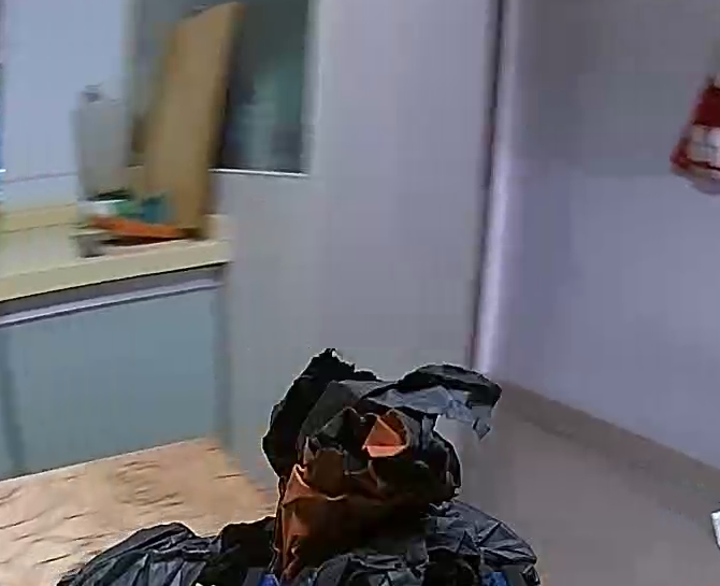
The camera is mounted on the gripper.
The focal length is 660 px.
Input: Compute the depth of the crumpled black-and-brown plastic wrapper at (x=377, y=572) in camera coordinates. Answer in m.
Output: Depth: 0.106 m.
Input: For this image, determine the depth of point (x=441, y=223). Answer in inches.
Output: Somewhere near 39.8 in.
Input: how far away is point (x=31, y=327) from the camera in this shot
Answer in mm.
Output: Somewhere near 907 mm.
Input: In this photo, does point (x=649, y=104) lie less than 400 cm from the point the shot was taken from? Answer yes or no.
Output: Yes
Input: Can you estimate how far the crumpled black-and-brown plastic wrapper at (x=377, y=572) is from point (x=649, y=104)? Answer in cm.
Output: approx 210.8 cm
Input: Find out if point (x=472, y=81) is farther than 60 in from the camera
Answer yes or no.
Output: No
